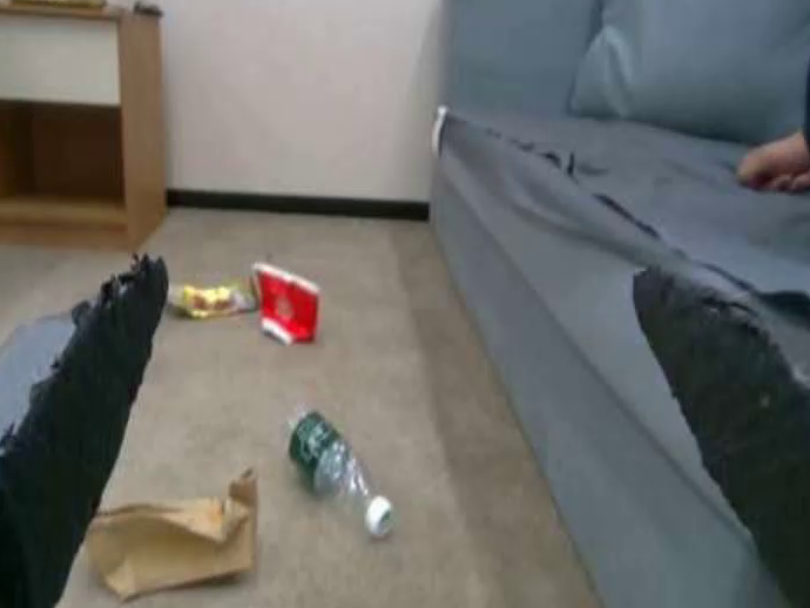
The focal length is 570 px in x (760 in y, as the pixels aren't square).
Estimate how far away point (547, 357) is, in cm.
74.7
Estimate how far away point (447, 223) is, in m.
1.339
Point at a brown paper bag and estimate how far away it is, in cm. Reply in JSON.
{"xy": [183, 542], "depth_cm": 59.1}
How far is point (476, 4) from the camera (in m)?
1.591
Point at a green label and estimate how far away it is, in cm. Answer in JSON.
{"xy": [312, 437], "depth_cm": 72.0}
